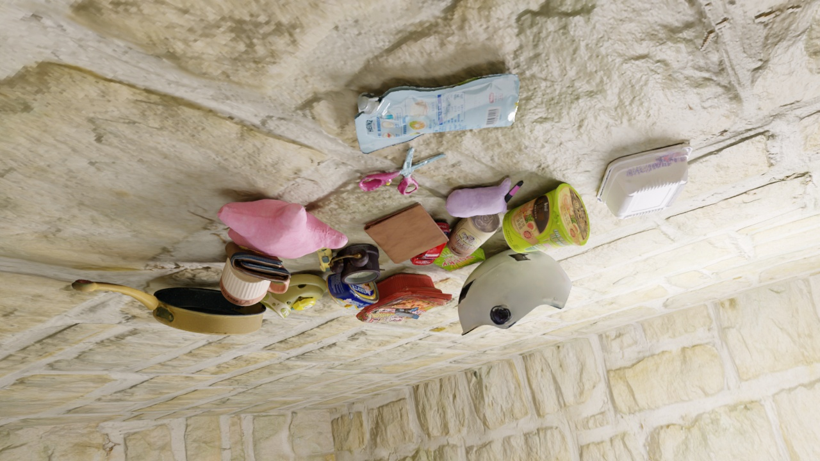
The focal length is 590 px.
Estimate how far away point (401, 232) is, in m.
1.004
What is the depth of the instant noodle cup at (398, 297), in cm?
134.8
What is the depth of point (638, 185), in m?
0.981
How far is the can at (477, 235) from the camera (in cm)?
105.6
